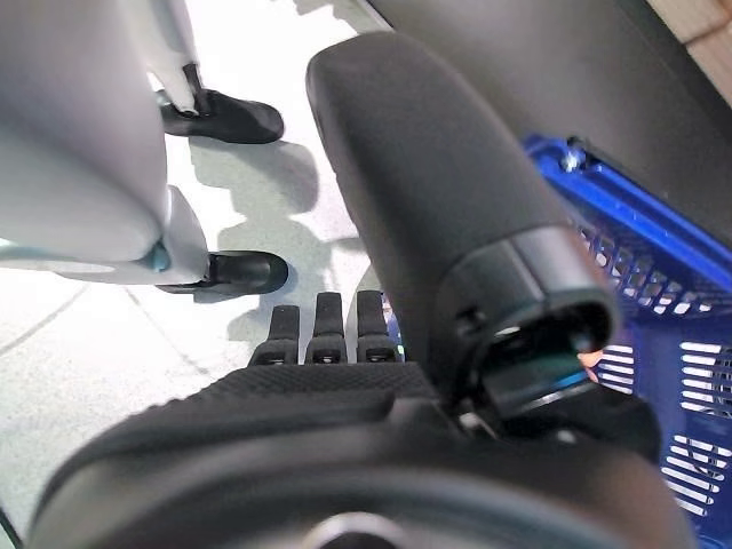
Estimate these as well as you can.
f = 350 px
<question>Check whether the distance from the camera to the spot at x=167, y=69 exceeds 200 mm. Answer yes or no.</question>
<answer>yes</answer>
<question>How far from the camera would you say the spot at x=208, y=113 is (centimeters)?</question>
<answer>50.6 cm</answer>
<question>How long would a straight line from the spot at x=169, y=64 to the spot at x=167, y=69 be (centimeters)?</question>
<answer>1.0 cm</answer>
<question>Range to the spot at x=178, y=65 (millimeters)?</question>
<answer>399 mm</answer>
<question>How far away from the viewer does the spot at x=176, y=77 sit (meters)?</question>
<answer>0.415 m</answer>
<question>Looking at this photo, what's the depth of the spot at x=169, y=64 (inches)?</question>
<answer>15.4 in</answer>
